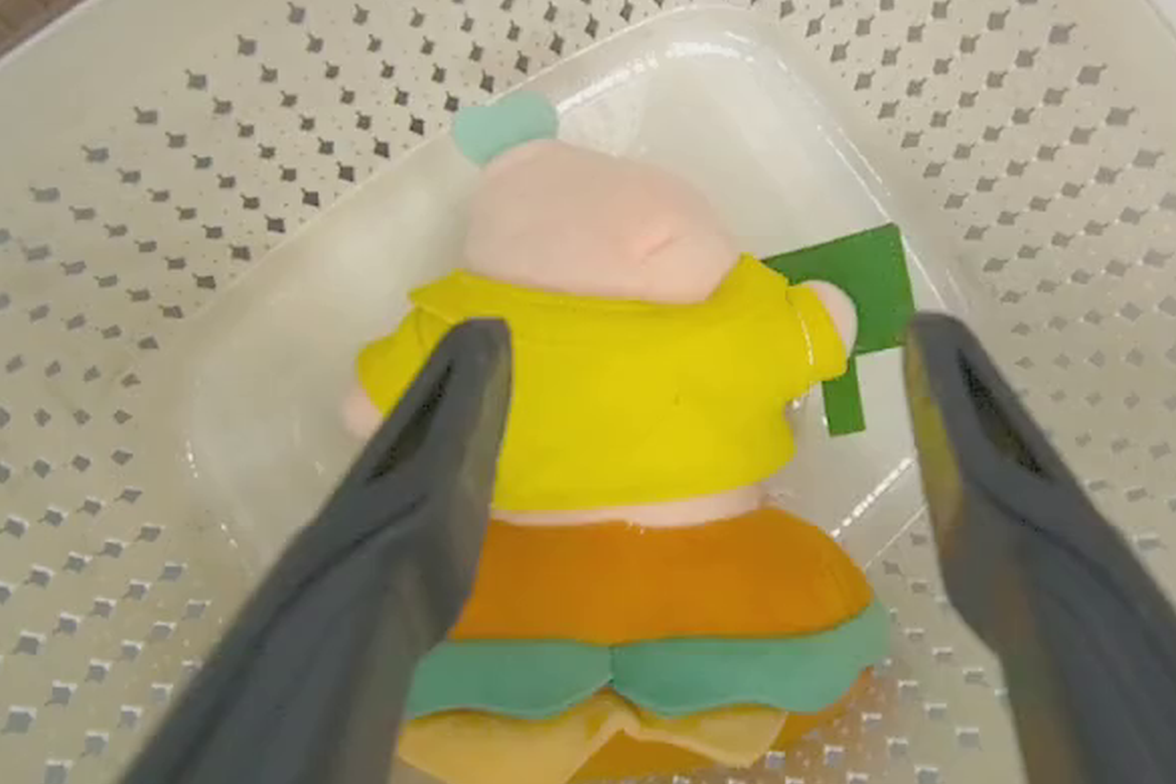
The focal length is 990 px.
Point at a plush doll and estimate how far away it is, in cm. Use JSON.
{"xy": [669, 631], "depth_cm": 22.8}
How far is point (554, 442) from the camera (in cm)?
23.8
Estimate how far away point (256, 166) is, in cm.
26.4
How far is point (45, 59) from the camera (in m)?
0.18
